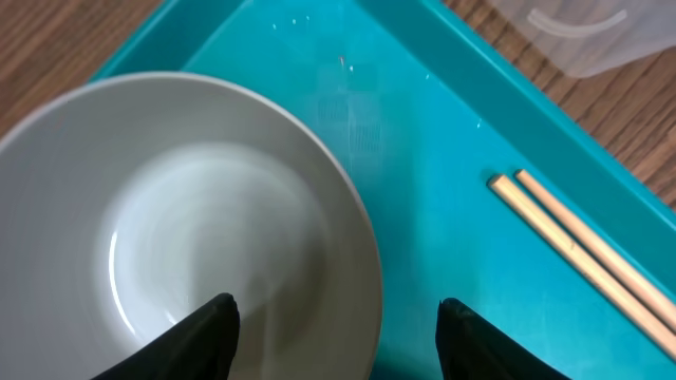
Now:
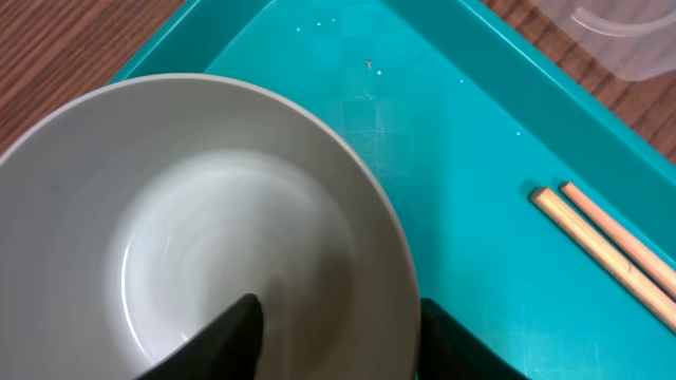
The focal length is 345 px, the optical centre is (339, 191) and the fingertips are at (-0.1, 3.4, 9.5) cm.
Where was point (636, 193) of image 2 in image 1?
[579, 179]
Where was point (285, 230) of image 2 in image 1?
[267, 219]
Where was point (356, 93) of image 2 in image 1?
[330, 88]
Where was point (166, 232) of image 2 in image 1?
[152, 221]
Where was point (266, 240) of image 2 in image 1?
[249, 227]
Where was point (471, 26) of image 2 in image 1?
[436, 27]
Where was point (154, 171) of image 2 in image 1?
[139, 163]
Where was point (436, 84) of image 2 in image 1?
[405, 81]
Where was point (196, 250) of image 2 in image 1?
[182, 238]
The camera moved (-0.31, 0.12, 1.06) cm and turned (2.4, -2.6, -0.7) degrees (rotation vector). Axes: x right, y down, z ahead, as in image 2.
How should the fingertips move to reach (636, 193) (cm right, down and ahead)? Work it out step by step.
Same point in image 1: (579, 179)
Lens distortion: small
With the camera's turn undone = (579, 179) rotated by (-2.4, 2.6, 0.7) degrees = (603, 196)
Disparity in x = 603 − 636 = -33 px
Pixels from centre = 603 − 339 = 264 px
Depth = (focal length × move right − pixels from centre × move ahead) ÷ disparity = (345 × (-0.31) − 264 × 1.06) ÷ (-33) = (-106.95 − 279.84) ÷ (-33) = -386.79 ÷ (-33) = 11.7 cm
Right of the camera = (x − centre x) × depth ÷ focal length = (636 − 339) × 11.7 ÷ 345 = 10.1 cm
Down from the camera = (y − centre y) × depth ÷ focal length = (193 − 191) × 11.7 ÷ 345 = 0.1 cm
Offset = (right, down, depth) − fingertips = (10.1, 0.1, 11.7) − (-0.1, 3.4, 9.5) = (10.2, -3.3, 2.2) cm
Is that point where the fingertips would close? no
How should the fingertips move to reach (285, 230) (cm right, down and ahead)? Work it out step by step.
Same point in image 1: (267, 219)
Lens distortion: small
With the camera's turn undone = (267, 219) rotated by (-2.4, 2.6, 0.7) degrees = (283, 233)
Disparity in y = 233 − 230 = 3 px, too small to triangulate
Depth by eye ≈ 12.2 cm
Right of the camera = (x − centre x) × depth ÷ focal length = (285 − 339) × 12.2 ÷ 345 = -1.9 cm
Down from the camera = (y − centre y) × depth ÷ focal length = (230 − 191) × 12.2 ÷ 345 = 1.4 cm
Offset = (right, down, depth) − fingertips = (-1.9, 1.4, 12.2) − (-0.1, 3.4, 9.5) = (-1.8, -2.0, 2.7) cm
Is that point where the fingertips would close? no
